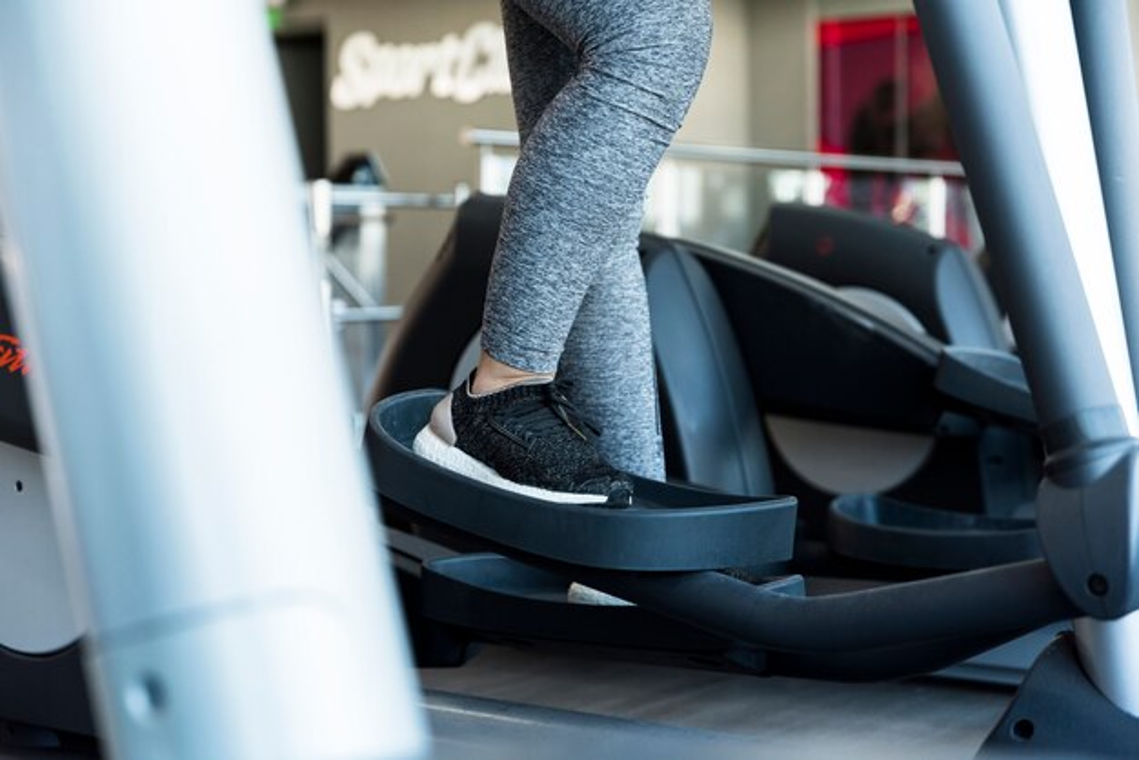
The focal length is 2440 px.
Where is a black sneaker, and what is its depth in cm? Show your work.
Location: (523, 444)
Edges: (432, 415), (632, 482)
Size in the image = sqrt((632 - 432)^2 + (482 - 415)^2) = 211 px
Actual size ≈ 25.7 cm
Depth = focal length * actual size / size in the image = 2440 * 25.7 / 211 = 297.2 cm
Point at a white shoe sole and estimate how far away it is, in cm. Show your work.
Location: (486, 473)
Edges: (413, 444), (603, 502)
Size in the image = sqrt((603 - 413)^2 + (502 - 444)^2) = 199 px
Actual size ≈ 24.4 cm
Depth = focal length * actual size / size in the image = 2440 * 24.4 / 199 = 299.2 cm
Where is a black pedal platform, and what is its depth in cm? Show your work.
Location: (575, 526)
Edges: (372, 468), (790, 555)
Size in the image = sqrt((790 - 372)^2 + (555 - 468)^2) = 427 px
Actual size ≈ 51.5 cm
Depth = focal length * actual size / size in the image = 2440 * 51.5 / 427 = 294.3 cm
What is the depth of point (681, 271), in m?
3.812
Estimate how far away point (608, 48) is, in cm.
290.9
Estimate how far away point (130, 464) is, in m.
2.174
